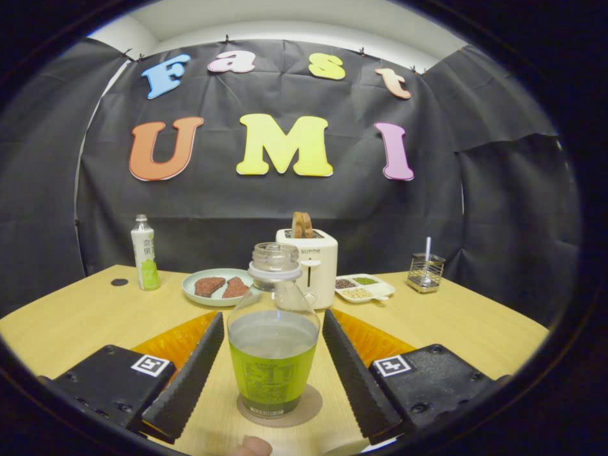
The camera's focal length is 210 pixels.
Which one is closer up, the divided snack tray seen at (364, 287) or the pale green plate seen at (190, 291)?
the pale green plate

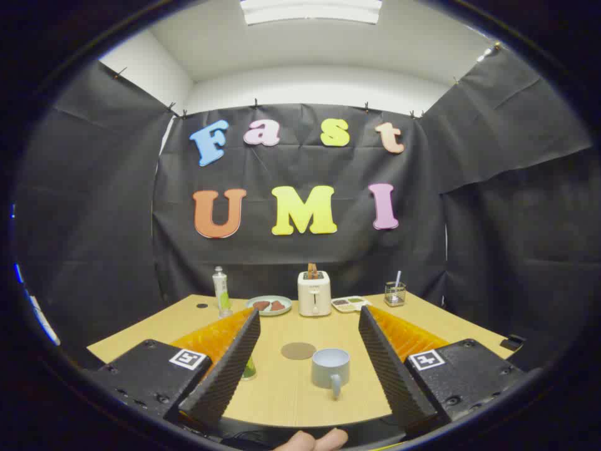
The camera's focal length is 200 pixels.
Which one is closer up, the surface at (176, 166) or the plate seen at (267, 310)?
the plate seen at (267, 310)

